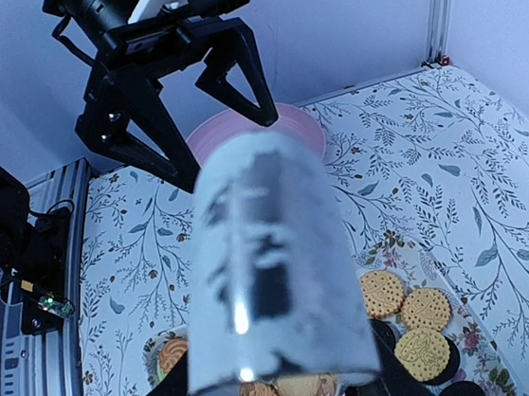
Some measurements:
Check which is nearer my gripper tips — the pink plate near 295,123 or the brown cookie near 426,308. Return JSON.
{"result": "brown cookie"}
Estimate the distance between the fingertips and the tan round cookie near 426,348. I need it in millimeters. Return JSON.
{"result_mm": 200}
